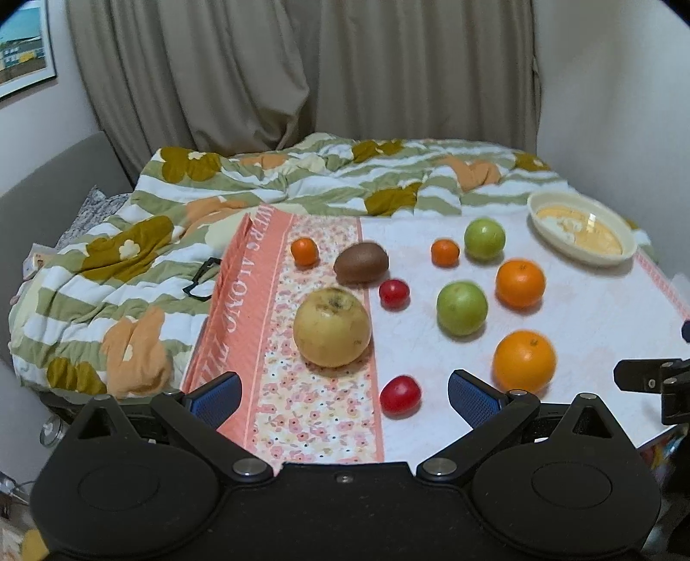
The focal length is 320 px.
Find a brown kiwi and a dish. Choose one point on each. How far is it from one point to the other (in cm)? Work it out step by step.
Brown kiwi: pixel (362, 262), depth ~ 35.9 cm
Dish: pixel (583, 228), depth ~ 42.0 cm
Difference across the image ~ 38.5 cm
Depth difference = 42.0 - 35.9 = 6.1 cm
Distance = sqrt(difference across the image**2 + depth difference**2) = sqrt(38.5**2 + 6.1**2) = 39.0 cm
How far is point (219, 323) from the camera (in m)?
0.32
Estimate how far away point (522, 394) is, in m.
0.09
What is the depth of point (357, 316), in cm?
27.6
